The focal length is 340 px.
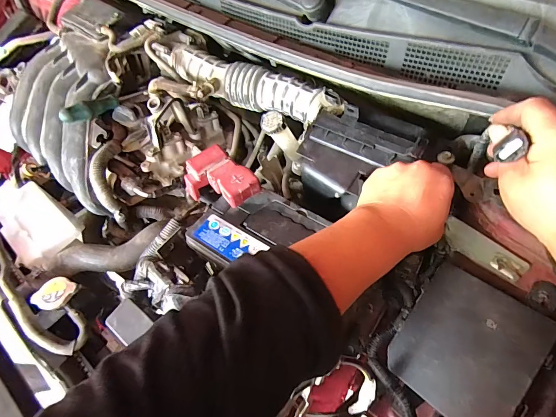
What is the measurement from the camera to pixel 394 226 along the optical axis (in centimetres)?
32.6

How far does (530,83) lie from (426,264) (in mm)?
270

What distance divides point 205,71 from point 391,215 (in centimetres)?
47.2

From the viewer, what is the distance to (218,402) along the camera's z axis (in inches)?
8.57

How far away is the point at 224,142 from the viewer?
28.14 inches

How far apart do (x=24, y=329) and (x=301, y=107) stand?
0.504 m

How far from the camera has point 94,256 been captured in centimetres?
55.3

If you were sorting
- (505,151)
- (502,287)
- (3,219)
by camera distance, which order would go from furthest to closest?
(3,219)
(502,287)
(505,151)

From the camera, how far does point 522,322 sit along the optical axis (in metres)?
0.386

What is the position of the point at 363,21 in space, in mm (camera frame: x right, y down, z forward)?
(123, -266, 460)

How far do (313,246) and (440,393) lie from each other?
10.75 inches

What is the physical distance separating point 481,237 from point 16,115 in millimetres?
867

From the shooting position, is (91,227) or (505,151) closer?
(505,151)

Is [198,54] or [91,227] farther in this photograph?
[91,227]

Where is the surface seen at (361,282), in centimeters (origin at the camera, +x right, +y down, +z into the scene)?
(7.8, 6.8, 30.8)

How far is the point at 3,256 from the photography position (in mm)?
599

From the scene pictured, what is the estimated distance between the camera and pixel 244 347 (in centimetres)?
23.1

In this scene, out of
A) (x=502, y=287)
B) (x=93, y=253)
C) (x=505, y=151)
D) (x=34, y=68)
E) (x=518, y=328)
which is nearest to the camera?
(x=505, y=151)

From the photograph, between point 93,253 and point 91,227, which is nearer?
point 93,253

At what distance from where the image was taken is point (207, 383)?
215mm

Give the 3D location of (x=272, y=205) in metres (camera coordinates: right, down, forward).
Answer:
(-0.005, -0.005, 0.473)

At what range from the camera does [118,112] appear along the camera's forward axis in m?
0.626

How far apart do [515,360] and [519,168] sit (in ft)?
0.763
